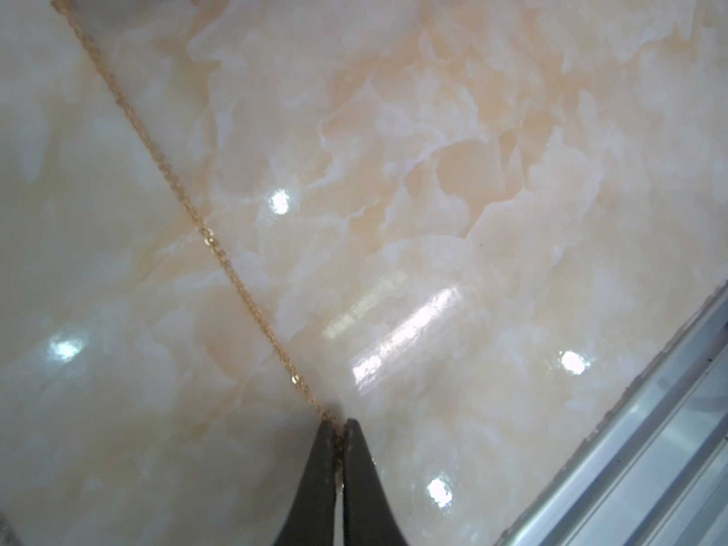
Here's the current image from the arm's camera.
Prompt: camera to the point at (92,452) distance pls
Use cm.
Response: 8.0 cm

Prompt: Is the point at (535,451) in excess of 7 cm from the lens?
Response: yes

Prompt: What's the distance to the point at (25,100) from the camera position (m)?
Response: 0.075 m

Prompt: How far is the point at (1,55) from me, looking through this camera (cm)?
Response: 7.4 cm

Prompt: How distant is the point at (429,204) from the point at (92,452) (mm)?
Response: 125 mm

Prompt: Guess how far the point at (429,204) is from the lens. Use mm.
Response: 111 mm

